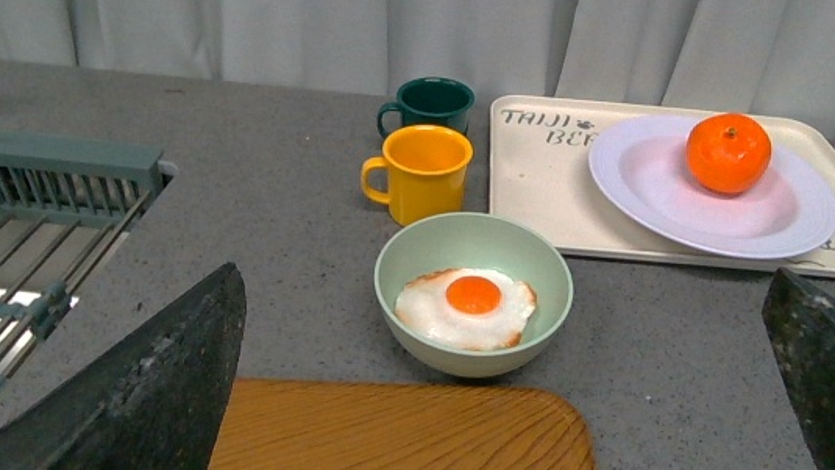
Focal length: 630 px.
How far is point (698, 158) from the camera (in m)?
0.595
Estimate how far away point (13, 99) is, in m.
0.719
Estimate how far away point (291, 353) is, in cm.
43.0
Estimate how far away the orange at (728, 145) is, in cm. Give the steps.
True size ≈ 7.8 cm
Opposite edges: (728, 113), (728, 194)
Size in pixels = 194 − 113 = 81 px
Depth = focal length × true size / size in pixels = 630 × 7.8 / 81 = 60.7 cm
